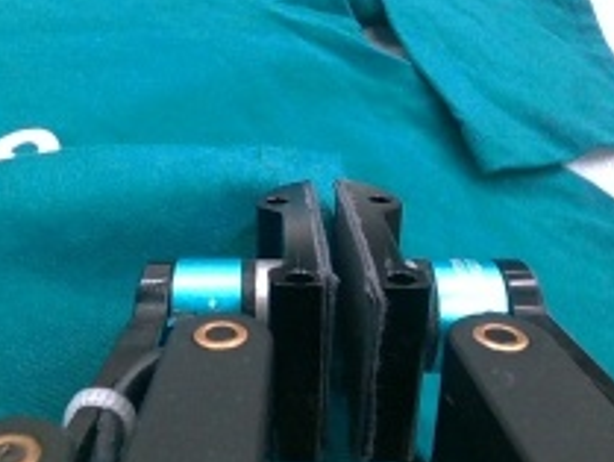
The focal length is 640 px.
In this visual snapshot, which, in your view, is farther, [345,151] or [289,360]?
[345,151]

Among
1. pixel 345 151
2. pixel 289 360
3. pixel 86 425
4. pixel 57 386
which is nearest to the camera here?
pixel 86 425

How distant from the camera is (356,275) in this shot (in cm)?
9.4

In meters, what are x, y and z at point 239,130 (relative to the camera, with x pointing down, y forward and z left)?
(-0.031, 0.196, 0.021)

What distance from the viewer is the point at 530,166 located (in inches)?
8.29

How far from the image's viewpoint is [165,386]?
64 mm

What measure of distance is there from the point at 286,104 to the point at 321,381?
13.4 cm

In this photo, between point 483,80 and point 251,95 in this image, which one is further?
point 483,80

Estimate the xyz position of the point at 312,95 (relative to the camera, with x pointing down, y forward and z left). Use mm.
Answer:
(-45, 212, -2)

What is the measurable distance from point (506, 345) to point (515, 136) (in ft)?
0.510

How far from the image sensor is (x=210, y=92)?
203 mm

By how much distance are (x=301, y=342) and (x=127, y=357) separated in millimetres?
23

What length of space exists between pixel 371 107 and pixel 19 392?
144 millimetres

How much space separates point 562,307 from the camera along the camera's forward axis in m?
0.183

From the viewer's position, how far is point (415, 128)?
0.216 meters

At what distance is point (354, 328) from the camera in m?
0.094

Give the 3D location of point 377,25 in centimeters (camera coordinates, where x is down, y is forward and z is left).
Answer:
(-7.8, 24.3, -2.6)

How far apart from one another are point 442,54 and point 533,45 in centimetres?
5.0

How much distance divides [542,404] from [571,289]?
0.136 metres

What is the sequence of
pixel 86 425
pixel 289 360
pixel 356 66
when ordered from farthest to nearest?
pixel 356 66, pixel 289 360, pixel 86 425

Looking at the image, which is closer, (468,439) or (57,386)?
(468,439)

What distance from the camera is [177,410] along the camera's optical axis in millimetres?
60

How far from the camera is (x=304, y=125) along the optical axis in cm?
20.3
